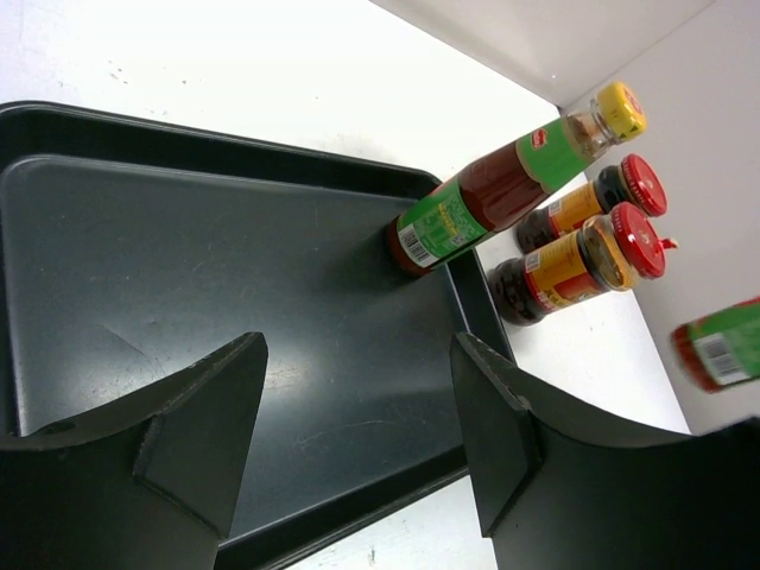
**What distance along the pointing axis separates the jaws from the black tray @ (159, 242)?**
10.2 cm

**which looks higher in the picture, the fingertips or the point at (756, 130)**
the point at (756, 130)

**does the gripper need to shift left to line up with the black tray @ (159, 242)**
yes

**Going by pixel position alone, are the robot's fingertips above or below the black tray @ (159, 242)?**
below

